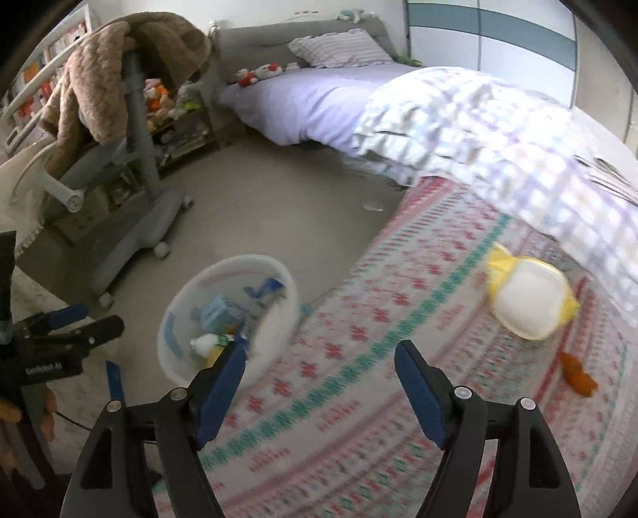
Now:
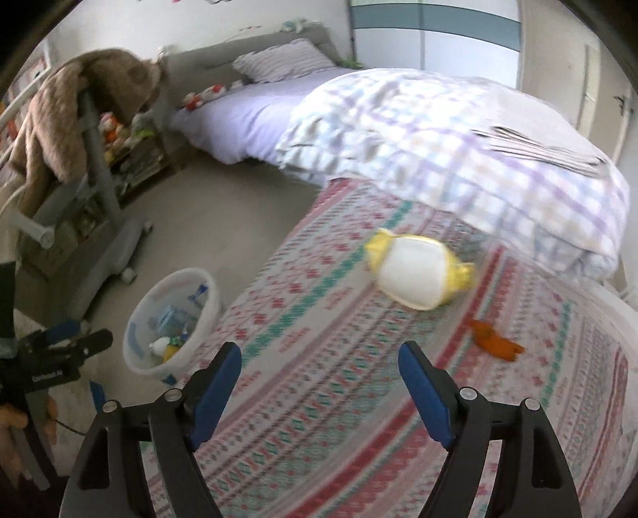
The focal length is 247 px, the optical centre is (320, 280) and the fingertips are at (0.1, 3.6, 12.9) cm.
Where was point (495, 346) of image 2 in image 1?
[578, 381]
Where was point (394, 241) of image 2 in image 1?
[520, 263]
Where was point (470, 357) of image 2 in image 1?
[559, 391]
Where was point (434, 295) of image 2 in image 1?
[545, 327]
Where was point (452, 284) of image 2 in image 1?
[564, 317]
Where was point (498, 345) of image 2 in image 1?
[582, 380]
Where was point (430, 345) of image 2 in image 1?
[531, 377]
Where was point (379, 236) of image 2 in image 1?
[500, 254]
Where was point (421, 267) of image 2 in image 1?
[539, 295]
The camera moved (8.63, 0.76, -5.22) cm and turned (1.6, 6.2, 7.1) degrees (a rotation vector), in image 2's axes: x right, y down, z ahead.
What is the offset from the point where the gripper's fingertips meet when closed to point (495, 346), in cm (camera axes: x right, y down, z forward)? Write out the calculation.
Same point in image 1: (578, 381)
Lens distortion: too large to triangulate
Depth ≈ 21.0 cm
Right of the camera ≈ 18.9 cm
Down from the camera ≈ 7.1 cm
Offset = (right, down, depth) - fingertips = (18.9, 7.1, 21.0) - (0.1, 3.6, 12.9) = (18.8, 3.5, 8.1) cm
Between the fingers? no
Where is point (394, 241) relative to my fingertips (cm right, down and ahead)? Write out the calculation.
Same point in image 1: (520, 263)
Lens distortion: too large to triangulate
Depth ≈ 24.6 cm
Right of the camera ≈ 7.7 cm
Down from the camera ≈ -4.0 cm
Offset = (right, down, depth) - fingertips = (7.7, -4.0, 24.6) - (0.1, 3.6, 12.9) = (7.6, -7.6, 11.7) cm
Between the fingers? no
